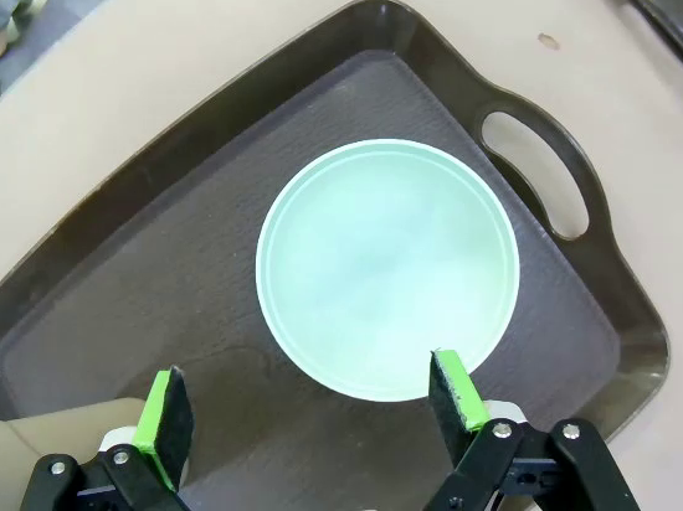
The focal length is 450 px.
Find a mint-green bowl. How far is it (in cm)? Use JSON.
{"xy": [386, 269], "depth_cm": 19.8}
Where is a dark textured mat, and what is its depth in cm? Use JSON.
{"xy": [145, 289], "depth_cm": 24.7}
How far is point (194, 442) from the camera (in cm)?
23.1
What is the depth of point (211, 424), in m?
0.23
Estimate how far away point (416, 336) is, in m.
0.19
